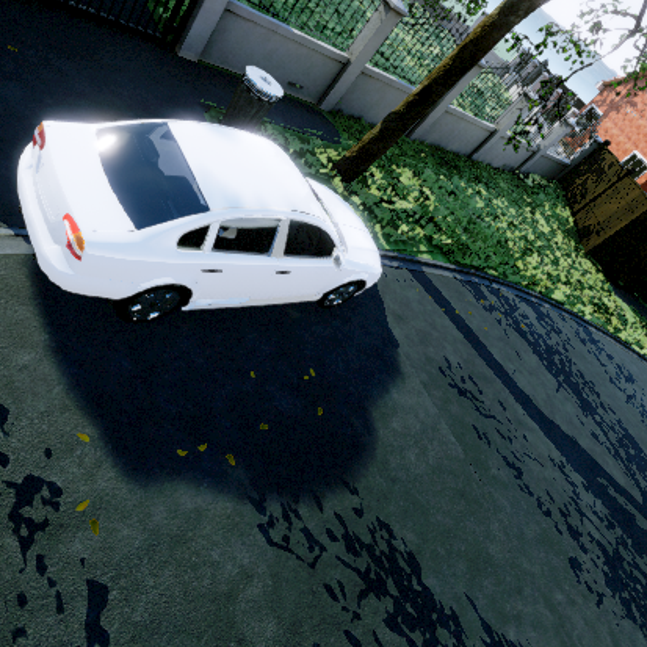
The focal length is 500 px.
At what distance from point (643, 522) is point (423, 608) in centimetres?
581

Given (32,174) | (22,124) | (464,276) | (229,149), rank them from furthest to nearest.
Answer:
1. (464,276)
2. (22,124)
3. (229,149)
4. (32,174)

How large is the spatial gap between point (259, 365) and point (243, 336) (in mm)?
386

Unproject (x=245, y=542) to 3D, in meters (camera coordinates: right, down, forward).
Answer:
(-0.65, 1.78, 4.20)

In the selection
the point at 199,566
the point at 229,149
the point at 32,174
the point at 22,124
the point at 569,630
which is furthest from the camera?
the point at 569,630

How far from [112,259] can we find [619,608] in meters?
7.57

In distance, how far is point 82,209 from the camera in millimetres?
3751

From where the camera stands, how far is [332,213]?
637cm

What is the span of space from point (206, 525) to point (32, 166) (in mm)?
3388

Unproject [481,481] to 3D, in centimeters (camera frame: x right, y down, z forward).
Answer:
(200, 200, 672)

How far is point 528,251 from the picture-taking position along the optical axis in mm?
14176

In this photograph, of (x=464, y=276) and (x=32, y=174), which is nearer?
(x=32, y=174)

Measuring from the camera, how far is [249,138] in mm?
5171

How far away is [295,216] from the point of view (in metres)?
4.89

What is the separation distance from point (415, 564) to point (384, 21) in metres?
9.55

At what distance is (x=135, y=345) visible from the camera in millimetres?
4588

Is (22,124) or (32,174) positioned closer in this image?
(32,174)

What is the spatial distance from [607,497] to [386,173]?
7.07m

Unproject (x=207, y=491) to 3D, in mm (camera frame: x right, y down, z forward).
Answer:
(-982, 1390, 4242)

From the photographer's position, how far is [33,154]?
4.14m

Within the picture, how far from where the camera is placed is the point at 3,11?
5.94 m

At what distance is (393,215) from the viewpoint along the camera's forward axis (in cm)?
986

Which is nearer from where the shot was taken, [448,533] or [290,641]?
[290,641]
